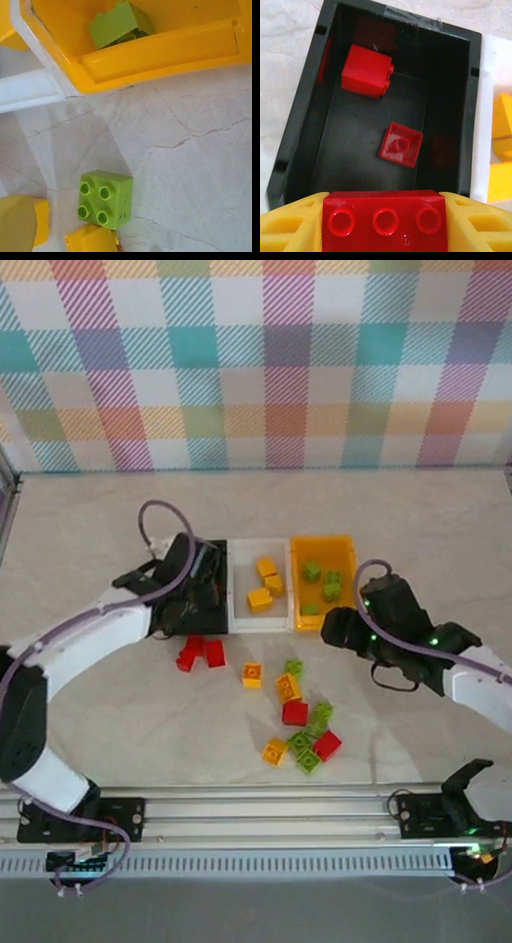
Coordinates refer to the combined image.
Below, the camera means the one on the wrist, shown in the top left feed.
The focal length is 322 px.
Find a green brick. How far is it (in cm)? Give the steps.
Position in the image: (105, 199)
Edges: (79, 198), (131, 202)
Span in pixels = sqrt((131 - 79)^2 + (202 - 198)^2) = 52 px
Physical span: about 3.6 cm
Depth = focal length * physical span / span in pixels = 322 * 3.6 / 52 = 22.3 cm
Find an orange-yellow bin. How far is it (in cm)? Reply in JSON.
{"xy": [167, 51], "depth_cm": 17.8}
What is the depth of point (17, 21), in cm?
17.8
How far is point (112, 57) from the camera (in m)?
0.188
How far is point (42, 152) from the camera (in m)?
0.264
